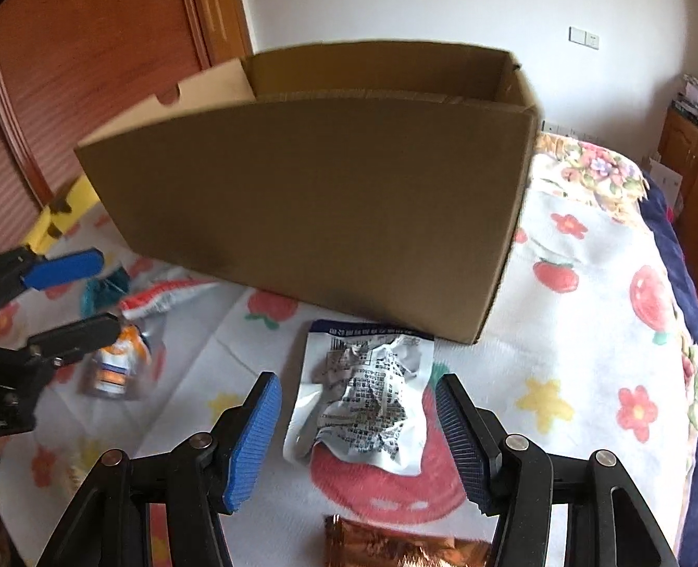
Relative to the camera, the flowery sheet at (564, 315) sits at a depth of 163mm.
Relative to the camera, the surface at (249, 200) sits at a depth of 140mm.
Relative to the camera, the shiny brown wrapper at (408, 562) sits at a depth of 79mm.
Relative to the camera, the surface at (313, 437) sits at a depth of 122mm.
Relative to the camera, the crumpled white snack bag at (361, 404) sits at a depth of 129mm.
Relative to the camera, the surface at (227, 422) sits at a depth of 84mm.
